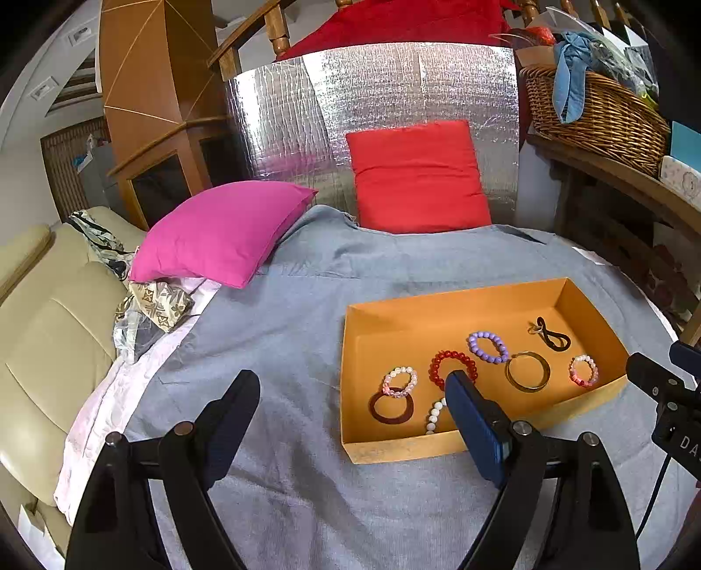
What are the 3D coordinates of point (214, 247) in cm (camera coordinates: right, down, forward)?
(-23.8, -9.4, 42.2)

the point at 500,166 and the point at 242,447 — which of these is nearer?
the point at 242,447

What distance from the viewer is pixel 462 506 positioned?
0.623 feet

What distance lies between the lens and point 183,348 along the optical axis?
17.15 inches

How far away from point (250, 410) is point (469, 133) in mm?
954

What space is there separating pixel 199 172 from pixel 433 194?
717 millimetres

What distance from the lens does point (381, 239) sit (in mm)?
633

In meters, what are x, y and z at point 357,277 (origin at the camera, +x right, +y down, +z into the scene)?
(0.013, -0.046, 0.521)

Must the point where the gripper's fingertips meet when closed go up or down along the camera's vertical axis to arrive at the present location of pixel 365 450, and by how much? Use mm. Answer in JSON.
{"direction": "down", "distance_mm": 102}

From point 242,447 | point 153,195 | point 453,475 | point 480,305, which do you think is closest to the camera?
point 453,475

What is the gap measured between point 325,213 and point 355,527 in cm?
59.5

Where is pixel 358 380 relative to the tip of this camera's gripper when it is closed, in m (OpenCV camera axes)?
(0.010, 0.068, 0.207)

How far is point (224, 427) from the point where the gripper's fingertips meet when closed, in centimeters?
6.9

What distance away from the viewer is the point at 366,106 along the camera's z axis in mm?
705

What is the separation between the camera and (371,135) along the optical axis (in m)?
0.743

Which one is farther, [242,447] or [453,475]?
[242,447]

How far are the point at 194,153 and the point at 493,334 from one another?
907 millimetres

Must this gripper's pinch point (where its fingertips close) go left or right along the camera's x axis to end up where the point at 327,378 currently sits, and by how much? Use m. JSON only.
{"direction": "left", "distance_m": 0.031}

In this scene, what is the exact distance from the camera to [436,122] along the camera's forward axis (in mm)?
702

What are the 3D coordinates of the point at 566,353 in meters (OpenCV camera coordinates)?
(0.309, 0.074, 0.288)

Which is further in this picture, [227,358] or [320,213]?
[320,213]

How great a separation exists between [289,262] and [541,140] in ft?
2.894

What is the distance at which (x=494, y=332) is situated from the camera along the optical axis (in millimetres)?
354

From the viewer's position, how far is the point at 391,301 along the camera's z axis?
1.184 ft

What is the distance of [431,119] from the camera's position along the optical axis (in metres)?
0.711

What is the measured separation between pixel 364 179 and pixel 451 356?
62.3cm

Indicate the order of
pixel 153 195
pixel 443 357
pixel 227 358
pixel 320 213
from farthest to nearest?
pixel 153 195, pixel 320 213, pixel 227 358, pixel 443 357
